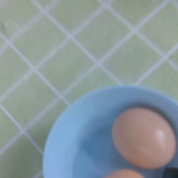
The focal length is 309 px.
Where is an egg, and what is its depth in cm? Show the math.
Position in the image: (144, 137)
Edges: (119, 115), (169, 161)
Size in the image = √((169 - 119)² + (161 - 115)²) = 68 px
Actual size ≈ 5.4 cm
Distance = focal length · actual size / size in the image = 309 · 5.4 / 68 = 24.5 cm
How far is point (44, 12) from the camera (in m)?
0.338
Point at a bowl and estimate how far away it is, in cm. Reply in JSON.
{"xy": [60, 152], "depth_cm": 26.3}
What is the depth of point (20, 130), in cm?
30.0
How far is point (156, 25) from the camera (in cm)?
31.7
